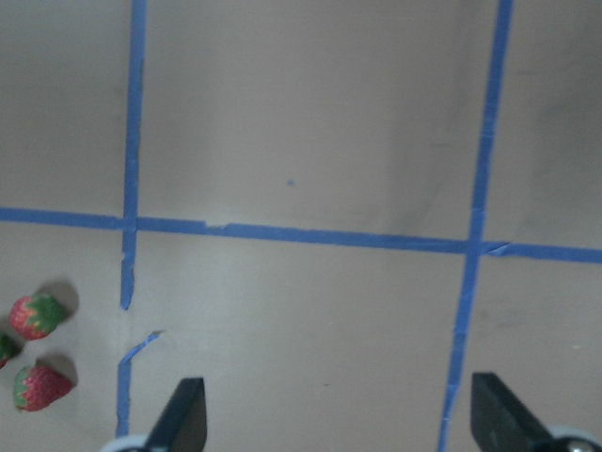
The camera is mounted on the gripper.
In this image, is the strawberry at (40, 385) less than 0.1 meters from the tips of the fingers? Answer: no
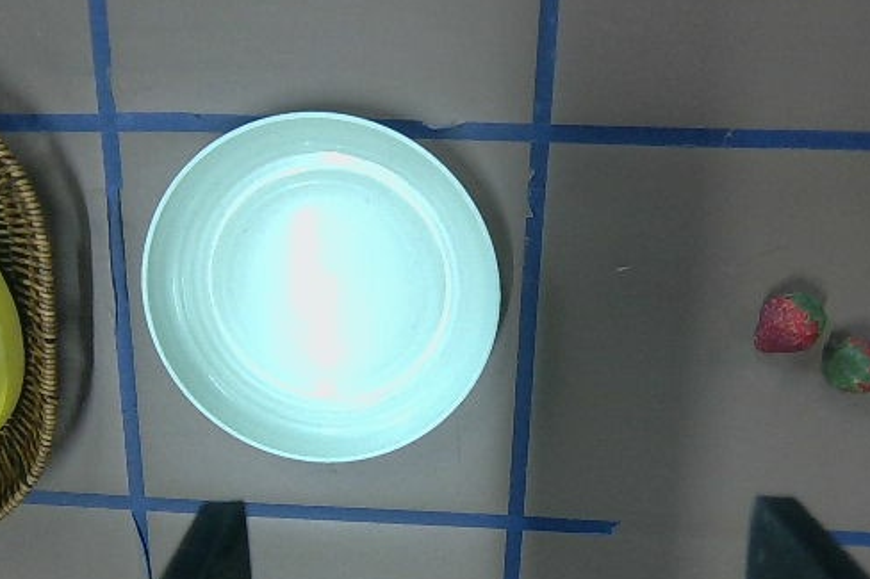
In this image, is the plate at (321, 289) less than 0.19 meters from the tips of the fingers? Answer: no
